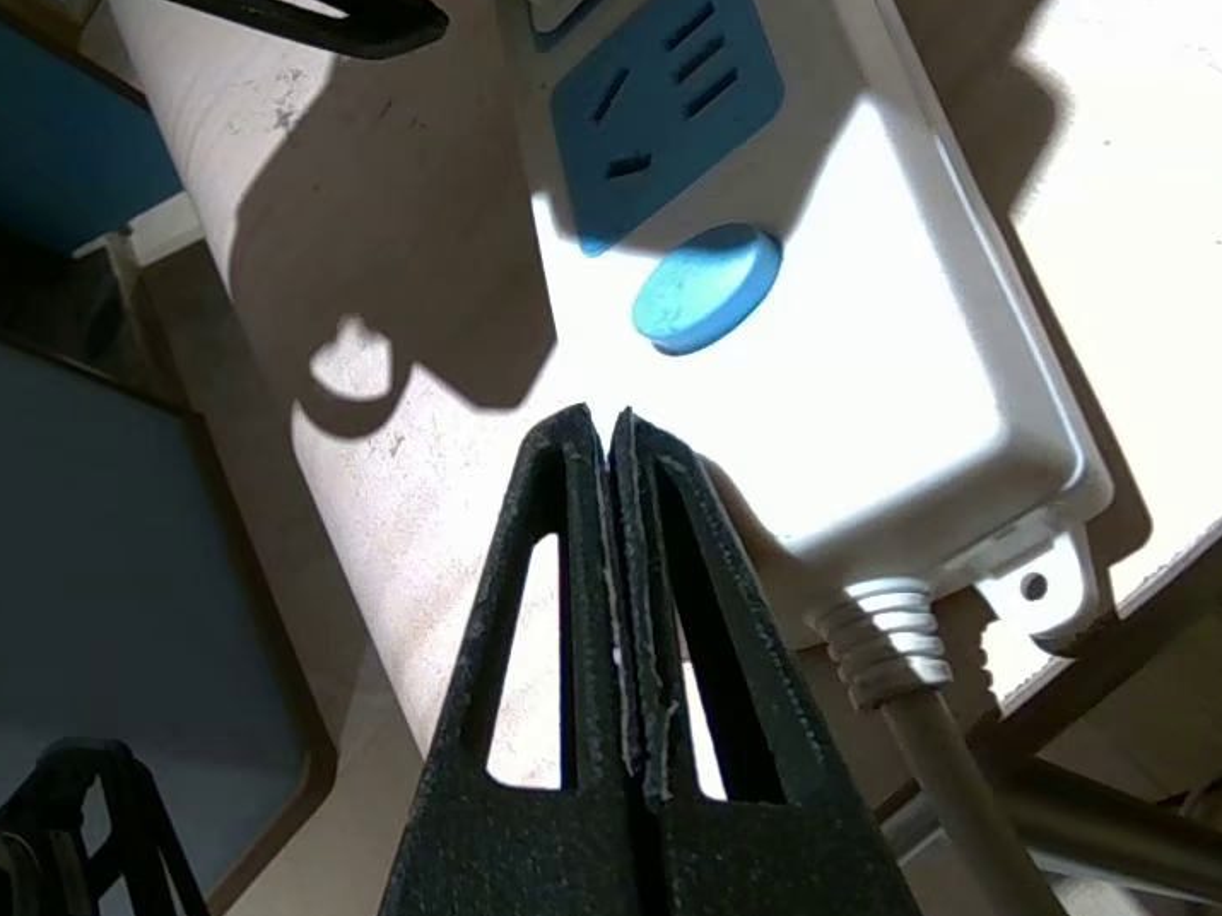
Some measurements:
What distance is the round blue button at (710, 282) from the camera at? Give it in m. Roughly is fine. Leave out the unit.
0.13
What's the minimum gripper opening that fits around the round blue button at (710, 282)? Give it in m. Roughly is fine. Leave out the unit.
0.02
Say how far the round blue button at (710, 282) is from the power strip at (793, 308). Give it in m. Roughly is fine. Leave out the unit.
0.01
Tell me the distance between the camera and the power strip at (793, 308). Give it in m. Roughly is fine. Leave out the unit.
0.13
